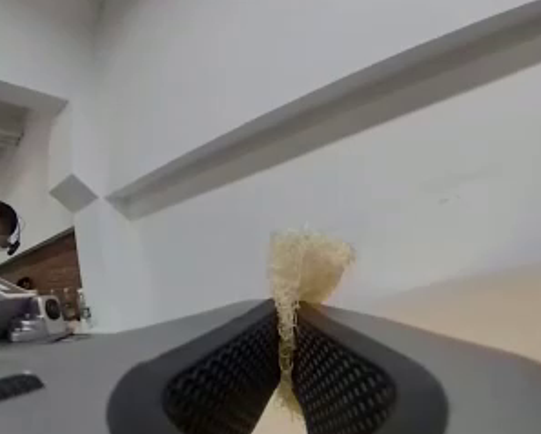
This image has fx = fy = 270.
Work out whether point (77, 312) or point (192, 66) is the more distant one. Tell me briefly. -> As for point (77, 312) and point (192, 66), the farther away is point (77, 312).
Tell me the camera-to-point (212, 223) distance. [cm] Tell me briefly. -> In this image, the depth of point (212, 223) is roughly 120.7 cm.
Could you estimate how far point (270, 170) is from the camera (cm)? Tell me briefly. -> Along the camera's viewing axis, point (270, 170) is 105.3 cm out.
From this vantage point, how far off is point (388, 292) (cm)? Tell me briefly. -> The estimated depth of point (388, 292) from the camera is 86.2 cm.
